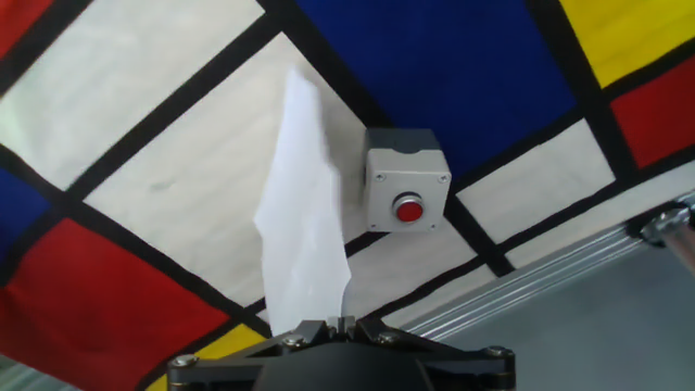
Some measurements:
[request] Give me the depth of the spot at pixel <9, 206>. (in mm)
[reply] 536
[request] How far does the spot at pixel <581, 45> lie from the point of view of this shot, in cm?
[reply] 46.4
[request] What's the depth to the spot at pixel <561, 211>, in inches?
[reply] 23.3
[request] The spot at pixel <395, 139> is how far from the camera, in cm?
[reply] 48.8
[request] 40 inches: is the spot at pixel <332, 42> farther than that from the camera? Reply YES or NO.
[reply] NO
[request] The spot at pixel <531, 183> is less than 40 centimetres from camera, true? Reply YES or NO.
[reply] NO
